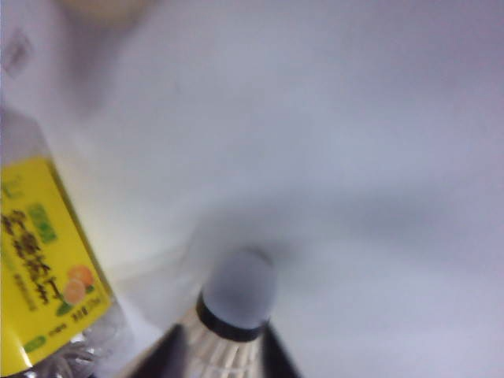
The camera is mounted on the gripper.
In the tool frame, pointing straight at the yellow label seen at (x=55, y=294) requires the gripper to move down.
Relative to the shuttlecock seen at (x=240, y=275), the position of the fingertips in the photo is lower.
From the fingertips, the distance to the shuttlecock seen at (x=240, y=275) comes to 0.045 metres.
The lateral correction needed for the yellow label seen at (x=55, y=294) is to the left.
